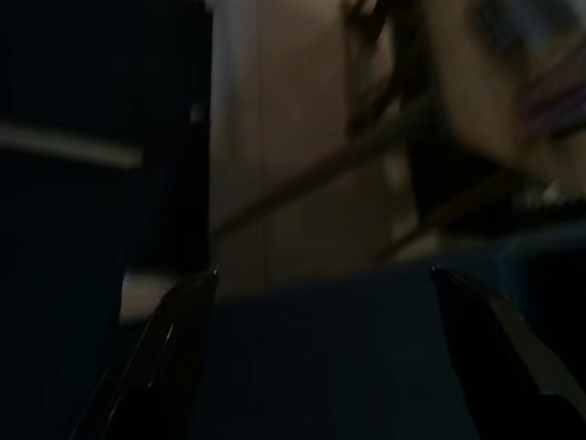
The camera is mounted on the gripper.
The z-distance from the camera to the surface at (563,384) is 0.065 m.
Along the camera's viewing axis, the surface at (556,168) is 0.534 m out.
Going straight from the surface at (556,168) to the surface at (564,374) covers 0.581 m.
